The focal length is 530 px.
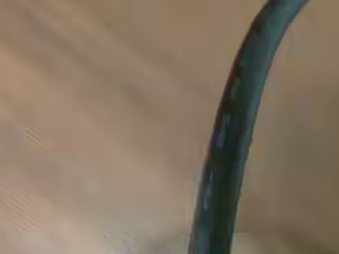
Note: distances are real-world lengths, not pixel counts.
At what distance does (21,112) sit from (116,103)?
4.4cm

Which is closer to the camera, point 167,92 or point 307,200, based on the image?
point 167,92

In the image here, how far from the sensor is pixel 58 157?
0.264m

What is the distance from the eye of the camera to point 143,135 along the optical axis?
0.879 feet

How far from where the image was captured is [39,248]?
27.2 centimetres

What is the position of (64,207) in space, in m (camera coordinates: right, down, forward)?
(-0.051, 0.039, 0.270)

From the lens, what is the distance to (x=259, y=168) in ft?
0.924

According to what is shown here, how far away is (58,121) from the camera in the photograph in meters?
0.260

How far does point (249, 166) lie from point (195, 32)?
76 mm

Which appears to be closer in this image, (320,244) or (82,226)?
(82,226)

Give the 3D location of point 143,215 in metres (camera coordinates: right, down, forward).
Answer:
(-0.013, 0.045, 0.277)

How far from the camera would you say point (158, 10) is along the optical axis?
257 millimetres

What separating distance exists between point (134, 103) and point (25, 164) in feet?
0.196

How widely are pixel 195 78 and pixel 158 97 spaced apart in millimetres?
21

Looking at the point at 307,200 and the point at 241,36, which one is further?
the point at 307,200

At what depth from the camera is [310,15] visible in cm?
26.8

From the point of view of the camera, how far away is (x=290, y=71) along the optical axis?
273 millimetres

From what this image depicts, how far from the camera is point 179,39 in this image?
26.1 centimetres

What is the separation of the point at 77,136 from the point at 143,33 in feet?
0.194

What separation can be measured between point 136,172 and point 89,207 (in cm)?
2.9

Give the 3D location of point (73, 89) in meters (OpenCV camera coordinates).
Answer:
(-0.046, -0.018, 0.258)
